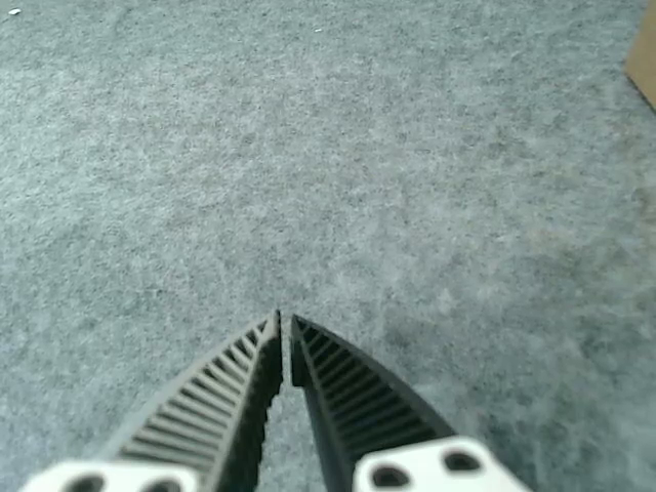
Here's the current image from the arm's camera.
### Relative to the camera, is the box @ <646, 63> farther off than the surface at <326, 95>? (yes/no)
No.

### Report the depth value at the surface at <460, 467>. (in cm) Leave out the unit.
7.4

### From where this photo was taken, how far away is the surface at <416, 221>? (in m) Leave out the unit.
0.205

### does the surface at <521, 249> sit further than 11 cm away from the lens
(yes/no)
Yes.

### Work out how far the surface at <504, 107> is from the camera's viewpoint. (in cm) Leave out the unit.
23.3

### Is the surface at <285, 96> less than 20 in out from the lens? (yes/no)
Yes.

